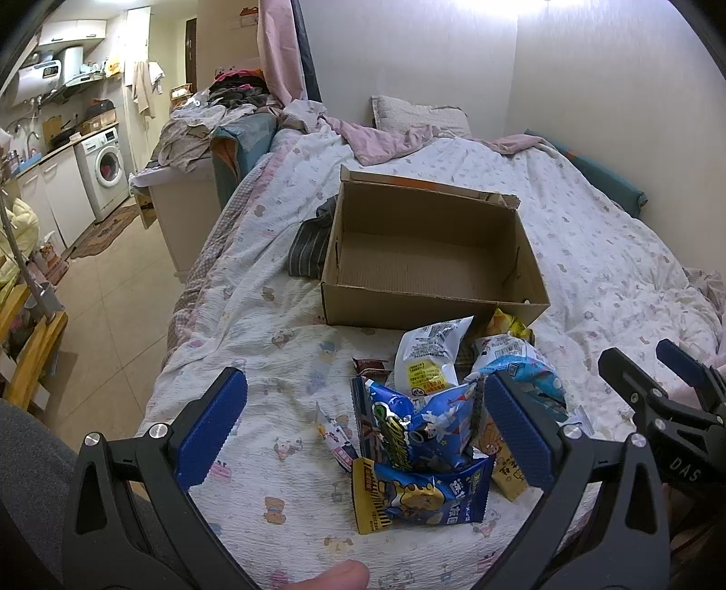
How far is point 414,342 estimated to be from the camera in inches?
10.22

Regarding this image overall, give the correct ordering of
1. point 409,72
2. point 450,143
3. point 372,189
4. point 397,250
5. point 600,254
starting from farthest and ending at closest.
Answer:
1. point 409,72
2. point 450,143
3. point 600,254
4. point 397,250
5. point 372,189

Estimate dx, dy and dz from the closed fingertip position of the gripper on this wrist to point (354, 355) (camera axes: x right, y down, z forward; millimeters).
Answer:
(-12, 39, 189)

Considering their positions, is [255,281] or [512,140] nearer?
[255,281]

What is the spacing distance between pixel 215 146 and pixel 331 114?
127.6 cm

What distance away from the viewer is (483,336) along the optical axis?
0.294 metres

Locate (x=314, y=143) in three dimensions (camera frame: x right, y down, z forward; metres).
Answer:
(-0.140, -0.411, 0.691)

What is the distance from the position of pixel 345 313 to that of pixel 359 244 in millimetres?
157

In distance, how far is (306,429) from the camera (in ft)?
0.819

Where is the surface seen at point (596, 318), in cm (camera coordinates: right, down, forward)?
(41.5, 4.9, 37.1)

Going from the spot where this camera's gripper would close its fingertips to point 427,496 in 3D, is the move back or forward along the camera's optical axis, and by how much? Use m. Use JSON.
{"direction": "forward", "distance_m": 0.027}

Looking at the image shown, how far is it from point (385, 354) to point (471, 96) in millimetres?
1904

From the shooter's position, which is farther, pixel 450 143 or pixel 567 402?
pixel 450 143

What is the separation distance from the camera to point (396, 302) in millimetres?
298

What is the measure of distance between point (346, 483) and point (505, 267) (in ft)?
1.267

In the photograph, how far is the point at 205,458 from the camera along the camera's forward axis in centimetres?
6.7

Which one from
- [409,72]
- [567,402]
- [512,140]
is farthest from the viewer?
[409,72]

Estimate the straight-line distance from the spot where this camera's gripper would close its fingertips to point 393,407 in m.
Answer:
0.071

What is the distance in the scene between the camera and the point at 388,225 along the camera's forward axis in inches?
17.55

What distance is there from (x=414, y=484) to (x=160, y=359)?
1.007 metres

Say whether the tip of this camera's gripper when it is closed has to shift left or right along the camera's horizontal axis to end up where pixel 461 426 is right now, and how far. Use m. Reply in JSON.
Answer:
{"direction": "right", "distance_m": 0.065}

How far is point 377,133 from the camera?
3.195ft

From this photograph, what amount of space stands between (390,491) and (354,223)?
0.380 meters

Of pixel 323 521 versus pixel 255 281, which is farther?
pixel 255 281

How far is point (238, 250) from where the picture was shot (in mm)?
441

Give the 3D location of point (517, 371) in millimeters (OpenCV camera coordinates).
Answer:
(133, 69, 210)

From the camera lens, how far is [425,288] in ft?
1.349
